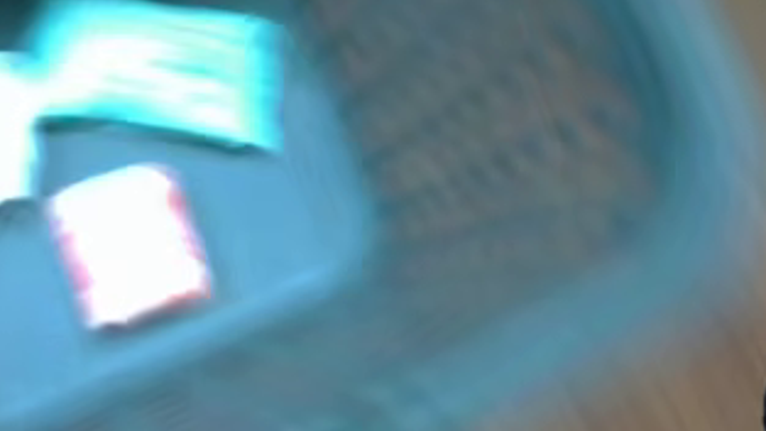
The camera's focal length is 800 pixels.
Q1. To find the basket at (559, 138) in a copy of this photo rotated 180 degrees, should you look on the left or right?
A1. left

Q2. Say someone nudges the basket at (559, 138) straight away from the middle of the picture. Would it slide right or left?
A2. right

